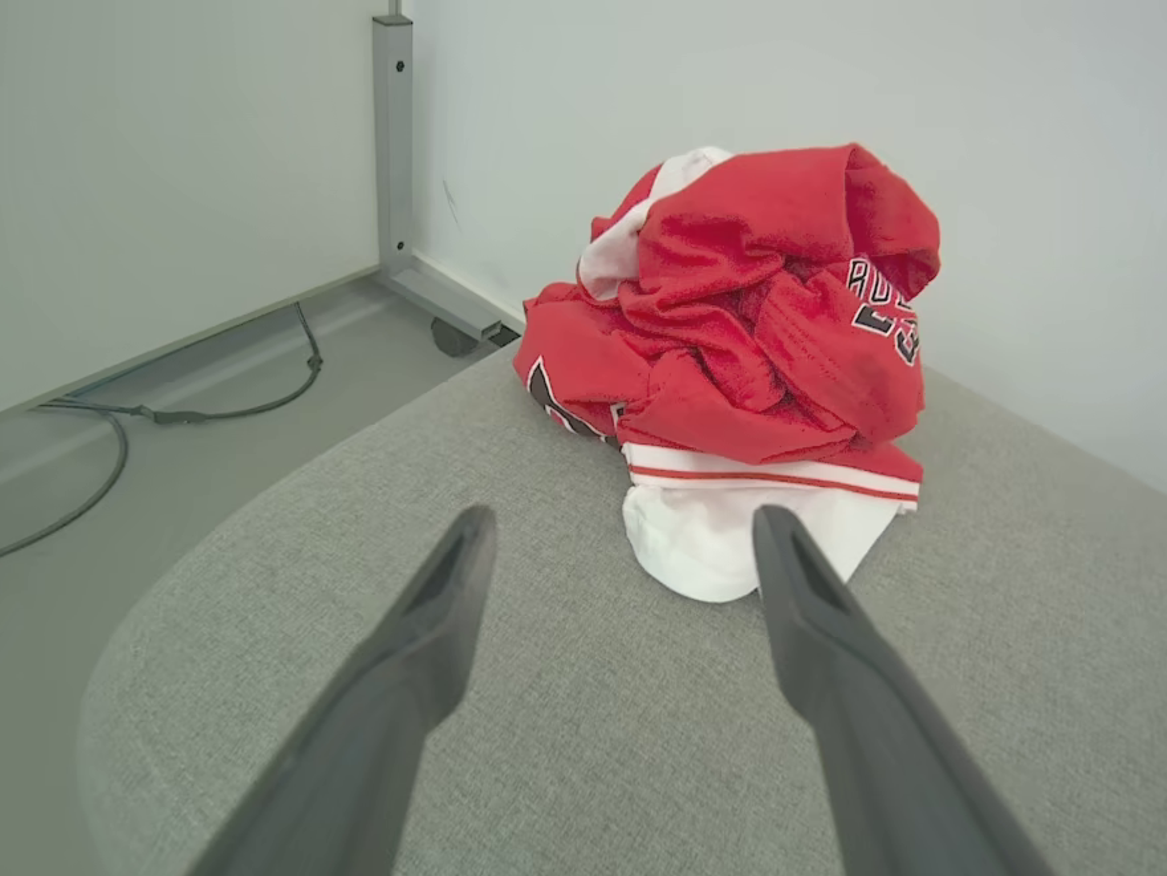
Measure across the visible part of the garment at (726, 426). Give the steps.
True size: about 18.8 cm
Edge pixels: (726, 153), (726, 599)
Size in the image = 599 - 153 = 446 px
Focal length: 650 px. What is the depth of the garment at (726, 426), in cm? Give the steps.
Depth = focal length * true size / size in the image = 650 * 18.8 / 446 = 27.4 cm
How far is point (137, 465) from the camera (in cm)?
66.9
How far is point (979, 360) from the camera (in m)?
0.591
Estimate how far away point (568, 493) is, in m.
0.299
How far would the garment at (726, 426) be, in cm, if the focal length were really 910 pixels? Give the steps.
Depth = focal length * true size / size in the image = 910 * 18.8 / 446 = 38.4 cm
